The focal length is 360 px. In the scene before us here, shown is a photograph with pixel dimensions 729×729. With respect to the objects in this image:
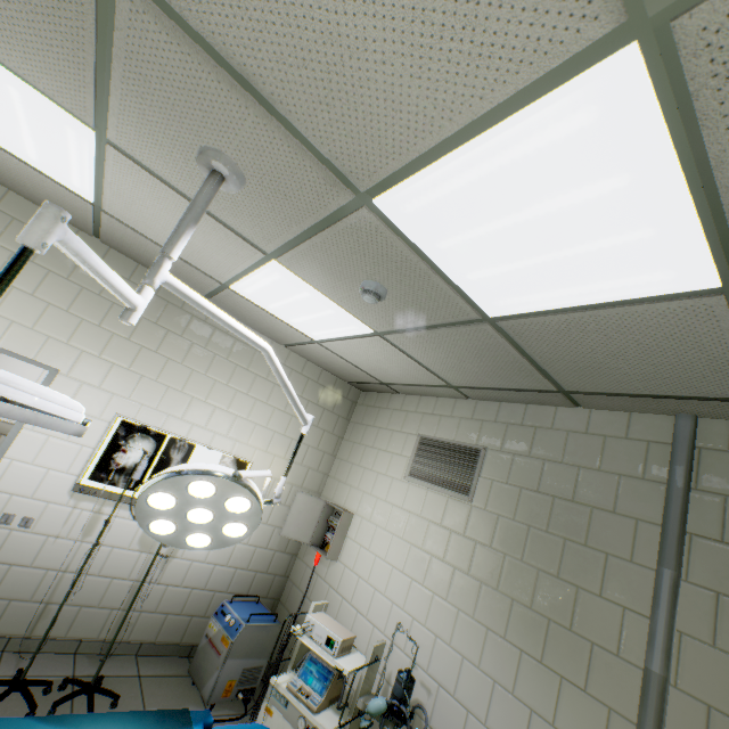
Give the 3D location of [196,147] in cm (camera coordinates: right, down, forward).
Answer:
(-76, -98, 164)

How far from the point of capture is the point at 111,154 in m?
1.95

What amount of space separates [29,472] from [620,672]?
4.34 meters

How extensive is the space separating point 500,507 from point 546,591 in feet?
2.02

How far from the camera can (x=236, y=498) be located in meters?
1.83

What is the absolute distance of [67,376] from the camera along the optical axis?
3145 mm

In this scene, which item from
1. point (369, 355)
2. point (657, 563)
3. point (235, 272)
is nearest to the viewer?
point (657, 563)

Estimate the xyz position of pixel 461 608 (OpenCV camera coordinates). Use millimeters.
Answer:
(732, 1836, 2738)

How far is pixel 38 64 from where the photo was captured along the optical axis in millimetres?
1528

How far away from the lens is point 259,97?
130 centimetres

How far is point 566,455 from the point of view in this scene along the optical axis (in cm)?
270

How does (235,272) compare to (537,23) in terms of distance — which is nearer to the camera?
(537,23)

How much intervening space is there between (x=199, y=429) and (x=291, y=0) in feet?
11.8

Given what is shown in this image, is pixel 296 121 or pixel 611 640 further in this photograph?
pixel 611 640

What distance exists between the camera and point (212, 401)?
3.85m

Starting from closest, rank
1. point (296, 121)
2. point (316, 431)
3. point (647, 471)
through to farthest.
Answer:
point (296, 121) → point (647, 471) → point (316, 431)

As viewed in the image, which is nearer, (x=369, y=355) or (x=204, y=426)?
(x=369, y=355)

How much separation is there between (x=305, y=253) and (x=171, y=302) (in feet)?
7.09

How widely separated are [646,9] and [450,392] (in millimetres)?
3033

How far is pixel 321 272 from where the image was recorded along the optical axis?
2.30m

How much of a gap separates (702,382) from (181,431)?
405 centimetres

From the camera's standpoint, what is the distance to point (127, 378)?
11.2 feet

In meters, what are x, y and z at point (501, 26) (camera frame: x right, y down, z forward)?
(0.32, -0.80, 0.86)
